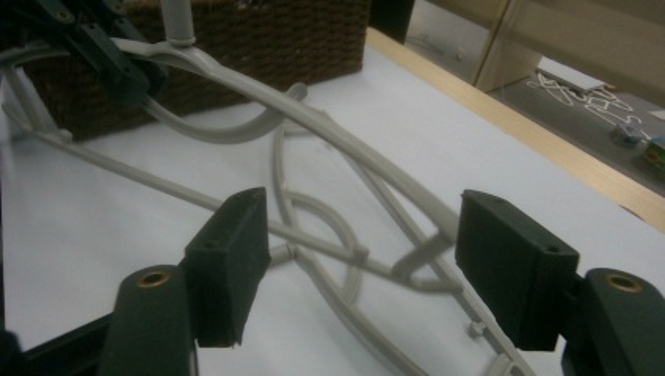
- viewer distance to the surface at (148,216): 0.291 meters.
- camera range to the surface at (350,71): 0.491 meters.
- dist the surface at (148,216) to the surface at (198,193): 0.046 meters.
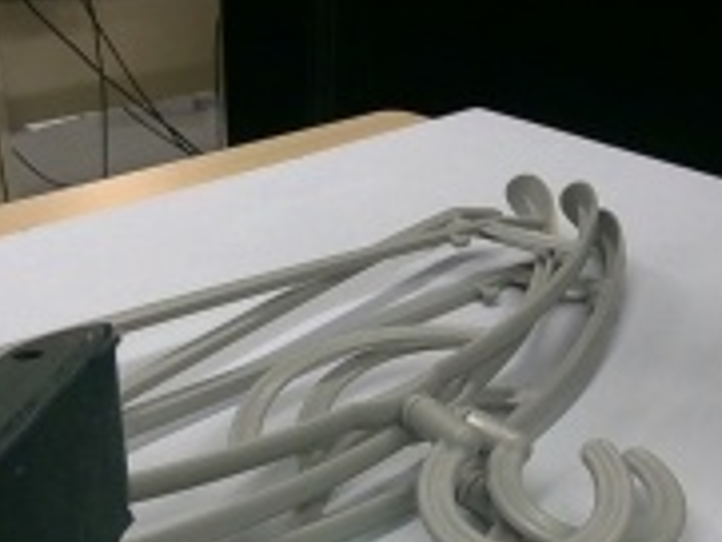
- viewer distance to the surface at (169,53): 1.861 meters.
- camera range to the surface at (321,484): 0.286 meters.
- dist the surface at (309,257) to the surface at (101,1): 1.440 meters.
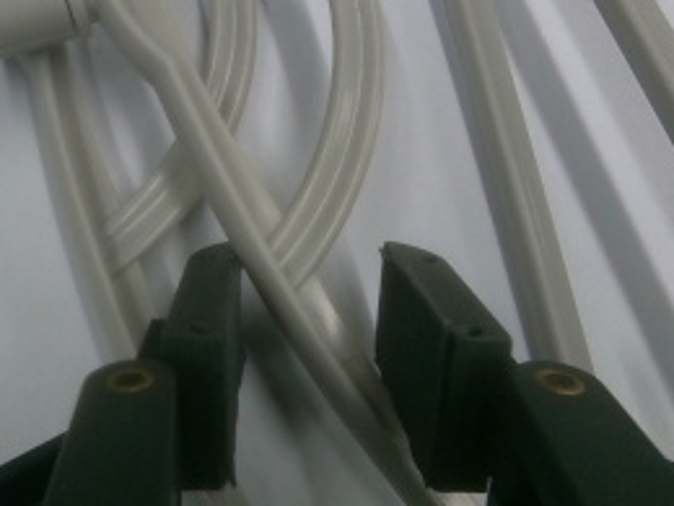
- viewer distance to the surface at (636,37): 0.154 meters.
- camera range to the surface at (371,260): 0.120 meters.
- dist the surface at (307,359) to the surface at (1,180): 0.070 meters.
